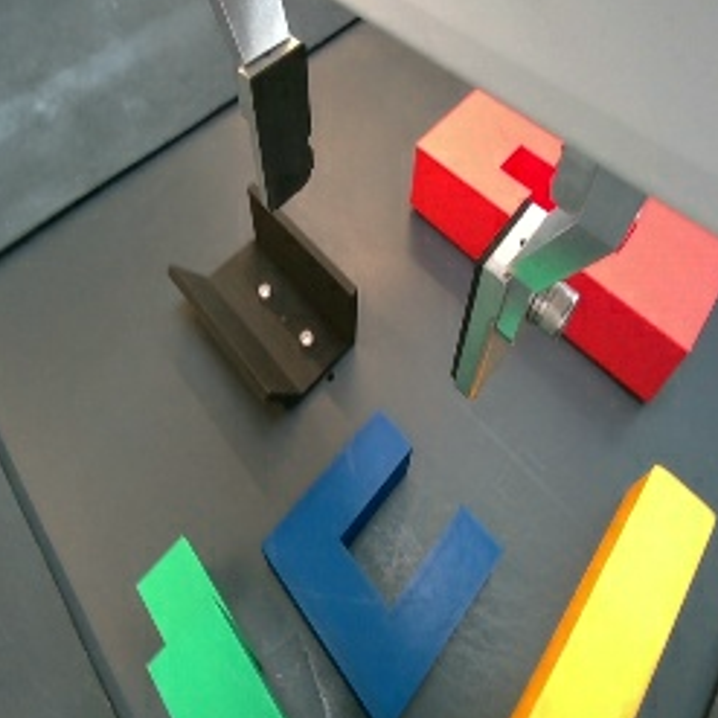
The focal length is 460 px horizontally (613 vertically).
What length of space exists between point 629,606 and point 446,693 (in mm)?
105

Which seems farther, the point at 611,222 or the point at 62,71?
the point at 62,71

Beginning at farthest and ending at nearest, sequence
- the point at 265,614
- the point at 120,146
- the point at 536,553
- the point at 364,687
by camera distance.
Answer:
the point at 120,146 > the point at 536,553 > the point at 265,614 > the point at 364,687

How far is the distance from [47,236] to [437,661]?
416 millimetres

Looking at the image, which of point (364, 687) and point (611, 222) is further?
point (364, 687)

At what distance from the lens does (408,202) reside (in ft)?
1.410

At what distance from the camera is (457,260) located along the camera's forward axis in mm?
399

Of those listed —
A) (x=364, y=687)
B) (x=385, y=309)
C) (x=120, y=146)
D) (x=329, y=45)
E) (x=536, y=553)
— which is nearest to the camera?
(x=364, y=687)

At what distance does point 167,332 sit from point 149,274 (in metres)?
0.053

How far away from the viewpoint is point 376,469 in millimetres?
281

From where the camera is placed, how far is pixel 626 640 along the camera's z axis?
23.6 cm

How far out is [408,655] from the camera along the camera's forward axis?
0.237 metres

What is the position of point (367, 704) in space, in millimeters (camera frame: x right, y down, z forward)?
(4, 130, 226)

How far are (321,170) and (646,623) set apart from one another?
37.2cm

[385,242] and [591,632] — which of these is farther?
[385,242]

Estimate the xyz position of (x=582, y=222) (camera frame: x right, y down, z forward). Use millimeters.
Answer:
(44, -20, 90)

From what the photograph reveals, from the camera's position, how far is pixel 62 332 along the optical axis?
355 millimetres

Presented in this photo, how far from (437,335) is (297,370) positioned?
113mm

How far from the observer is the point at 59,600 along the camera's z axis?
26.2cm

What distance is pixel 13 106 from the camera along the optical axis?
0.387 metres

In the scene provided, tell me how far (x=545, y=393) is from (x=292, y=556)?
208mm

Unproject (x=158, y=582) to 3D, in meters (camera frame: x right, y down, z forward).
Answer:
(-0.105, 0.088, 0.234)

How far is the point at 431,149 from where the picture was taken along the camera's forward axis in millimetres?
379
